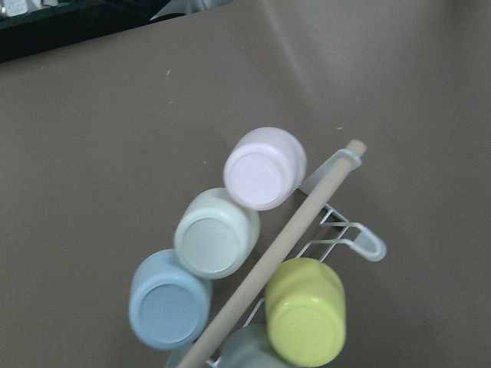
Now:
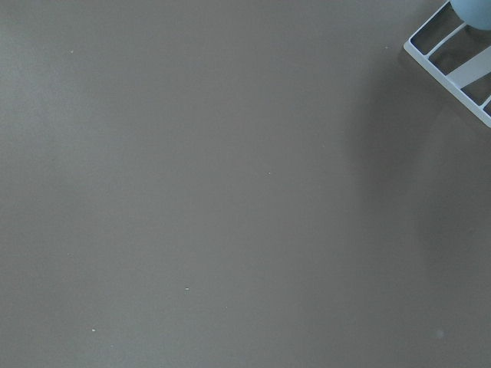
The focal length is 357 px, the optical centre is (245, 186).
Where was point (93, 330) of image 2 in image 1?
out of view
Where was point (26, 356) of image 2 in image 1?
out of view
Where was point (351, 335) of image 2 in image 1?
out of view
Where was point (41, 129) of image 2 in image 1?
out of view
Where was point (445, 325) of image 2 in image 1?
out of view
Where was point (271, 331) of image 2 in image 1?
out of view
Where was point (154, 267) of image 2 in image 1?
out of view
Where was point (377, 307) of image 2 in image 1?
out of view
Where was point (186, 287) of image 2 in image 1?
out of view
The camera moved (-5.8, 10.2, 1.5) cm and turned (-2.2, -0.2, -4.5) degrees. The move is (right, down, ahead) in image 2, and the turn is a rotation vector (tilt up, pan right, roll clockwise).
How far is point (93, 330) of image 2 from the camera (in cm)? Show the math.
Same point in image 1: out of view, so can't triangulate
Depth by eye ≈ 37.8 cm
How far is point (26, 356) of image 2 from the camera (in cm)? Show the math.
Same point in image 1: out of view, so can't triangulate
Depth by eye ≈ 37.9 cm
